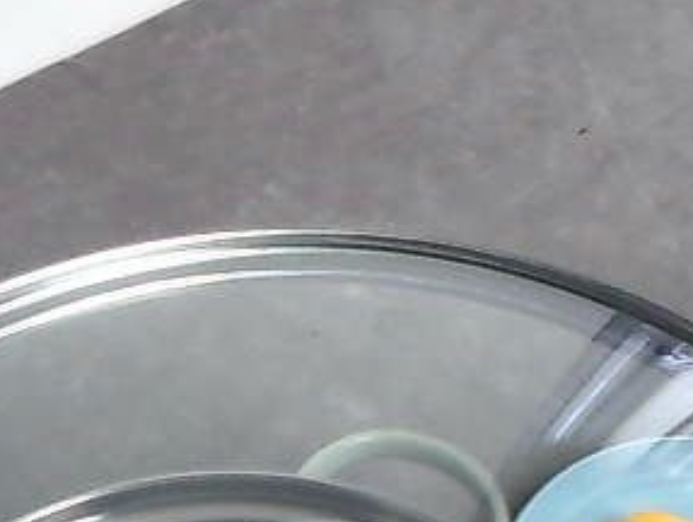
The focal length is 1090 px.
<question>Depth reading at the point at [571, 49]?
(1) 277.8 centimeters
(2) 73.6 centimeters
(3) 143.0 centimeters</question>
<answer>2</answer>
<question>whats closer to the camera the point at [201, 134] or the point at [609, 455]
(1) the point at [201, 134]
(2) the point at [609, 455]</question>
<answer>2</answer>
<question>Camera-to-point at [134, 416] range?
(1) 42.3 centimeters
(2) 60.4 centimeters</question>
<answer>1</answer>
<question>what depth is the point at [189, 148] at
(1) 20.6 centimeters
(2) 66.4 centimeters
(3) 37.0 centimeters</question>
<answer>2</answer>
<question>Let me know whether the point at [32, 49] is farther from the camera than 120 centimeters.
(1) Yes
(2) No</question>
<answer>2</answer>
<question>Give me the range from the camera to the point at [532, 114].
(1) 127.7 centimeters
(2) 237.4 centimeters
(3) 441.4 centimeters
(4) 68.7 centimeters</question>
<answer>4</answer>
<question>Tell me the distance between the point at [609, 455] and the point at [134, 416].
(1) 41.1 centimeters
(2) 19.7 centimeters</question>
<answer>2</answer>
